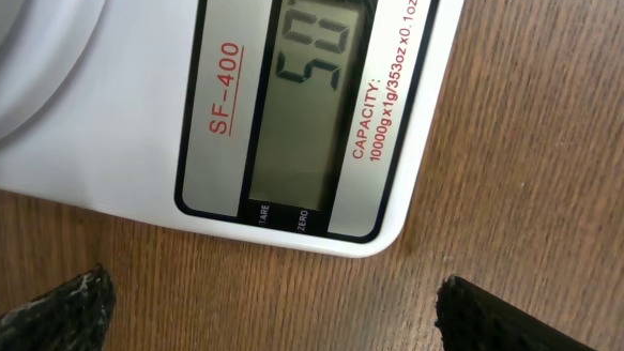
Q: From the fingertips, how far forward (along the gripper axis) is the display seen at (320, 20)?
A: 2.0 cm
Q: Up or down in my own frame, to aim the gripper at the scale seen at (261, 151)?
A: up
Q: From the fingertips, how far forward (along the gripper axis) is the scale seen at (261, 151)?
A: 1.2 cm
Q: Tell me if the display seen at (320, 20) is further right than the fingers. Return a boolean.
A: true
